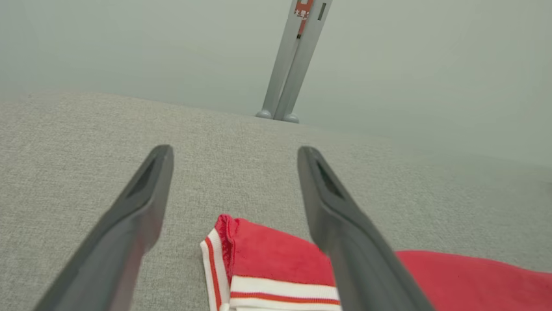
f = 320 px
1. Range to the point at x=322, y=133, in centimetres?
44.6 centimetres.
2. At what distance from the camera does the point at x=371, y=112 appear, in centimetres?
82.6 centimetres.
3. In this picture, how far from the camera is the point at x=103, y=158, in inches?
10.7 inches.
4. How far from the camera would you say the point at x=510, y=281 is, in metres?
0.267 metres.
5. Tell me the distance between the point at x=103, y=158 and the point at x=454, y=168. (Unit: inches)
17.7 inches.
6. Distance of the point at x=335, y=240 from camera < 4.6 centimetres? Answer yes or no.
No.
